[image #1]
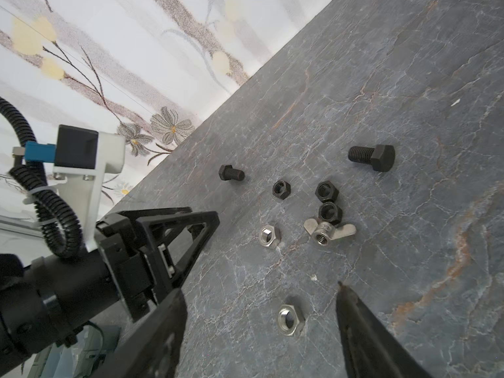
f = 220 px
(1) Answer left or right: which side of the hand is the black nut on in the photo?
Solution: right
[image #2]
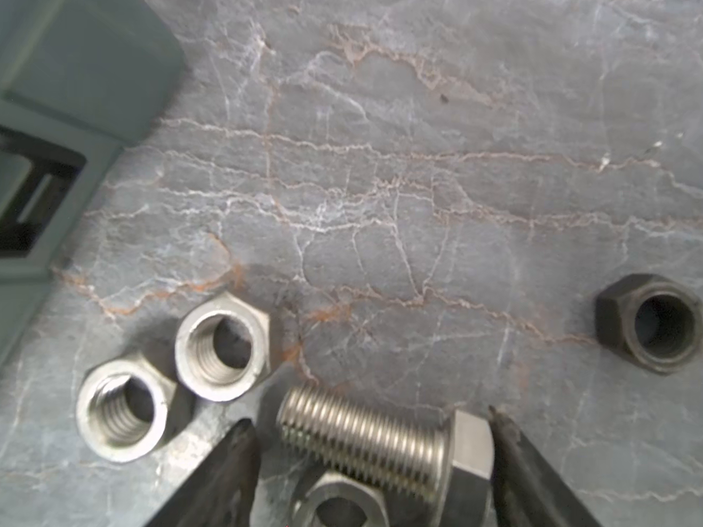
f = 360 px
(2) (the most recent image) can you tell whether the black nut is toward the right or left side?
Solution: right
